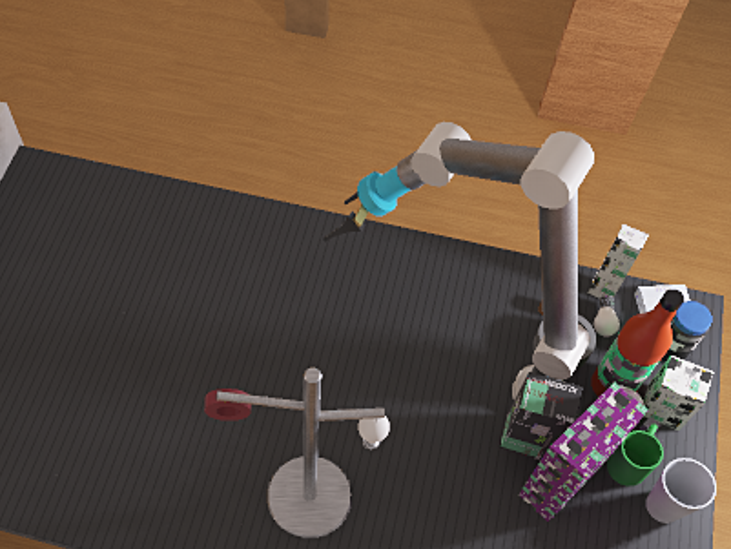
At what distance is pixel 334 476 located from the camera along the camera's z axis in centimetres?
149.1

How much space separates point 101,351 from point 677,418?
1.012 m

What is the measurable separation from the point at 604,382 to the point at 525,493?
24.5cm

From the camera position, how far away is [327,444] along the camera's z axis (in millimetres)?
1536

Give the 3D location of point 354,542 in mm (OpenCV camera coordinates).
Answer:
(-17, 435, 1448)

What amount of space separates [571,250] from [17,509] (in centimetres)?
96.8

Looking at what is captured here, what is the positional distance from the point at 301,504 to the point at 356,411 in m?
0.344

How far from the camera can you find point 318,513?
1.455 metres

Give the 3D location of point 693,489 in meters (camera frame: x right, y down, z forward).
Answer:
(0.525, 0.346, 1.476)

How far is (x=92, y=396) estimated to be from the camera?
155.4 centimetres

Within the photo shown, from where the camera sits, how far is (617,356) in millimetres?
1511

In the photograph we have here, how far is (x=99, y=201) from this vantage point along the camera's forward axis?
178.1 cm

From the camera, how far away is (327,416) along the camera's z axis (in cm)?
119.2

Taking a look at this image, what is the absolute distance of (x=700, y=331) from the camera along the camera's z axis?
1566 mm

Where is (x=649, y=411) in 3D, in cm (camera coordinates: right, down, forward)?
(48.6, 23.6, 158.1)

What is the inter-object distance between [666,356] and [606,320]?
0.401 ft

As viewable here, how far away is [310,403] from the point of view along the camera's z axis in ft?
3.738
